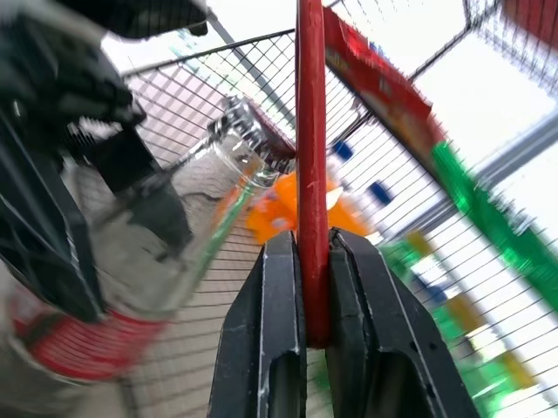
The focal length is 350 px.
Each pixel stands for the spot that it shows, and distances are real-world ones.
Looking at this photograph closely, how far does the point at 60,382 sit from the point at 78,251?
0.086 metres

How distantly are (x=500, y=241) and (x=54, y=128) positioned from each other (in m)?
0.197

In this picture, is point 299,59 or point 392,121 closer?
point 299,59

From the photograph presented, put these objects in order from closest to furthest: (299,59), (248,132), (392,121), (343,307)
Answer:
1. (343,307)
2. (299,59)
3. (248,132)
4. (392,121)

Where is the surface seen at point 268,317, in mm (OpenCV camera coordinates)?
(-2, 20, 63)

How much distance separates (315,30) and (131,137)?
10.6 cm

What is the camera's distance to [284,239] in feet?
0.290

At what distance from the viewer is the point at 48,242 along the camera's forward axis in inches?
3.52

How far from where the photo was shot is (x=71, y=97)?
0.124 metres

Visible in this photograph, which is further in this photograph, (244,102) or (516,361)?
(516,361)

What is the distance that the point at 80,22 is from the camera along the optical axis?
0.131 m

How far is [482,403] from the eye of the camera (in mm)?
280

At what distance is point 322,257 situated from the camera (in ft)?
0.253

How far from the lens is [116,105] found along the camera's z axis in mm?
142

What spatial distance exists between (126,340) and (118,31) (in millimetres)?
120

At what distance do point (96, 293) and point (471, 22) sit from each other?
544mm

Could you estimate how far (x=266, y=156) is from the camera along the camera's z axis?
0.122 metres

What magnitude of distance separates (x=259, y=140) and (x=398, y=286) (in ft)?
0.237

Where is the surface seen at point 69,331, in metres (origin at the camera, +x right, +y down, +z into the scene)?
(-0.069, 0.041, 0.113)

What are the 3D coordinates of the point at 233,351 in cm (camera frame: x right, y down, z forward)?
(-0.8, 2.5, 6.0)

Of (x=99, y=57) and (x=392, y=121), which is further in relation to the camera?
(x=392, y=121)

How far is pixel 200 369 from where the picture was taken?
9.72 inches

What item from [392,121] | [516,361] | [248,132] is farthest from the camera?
[516,361]
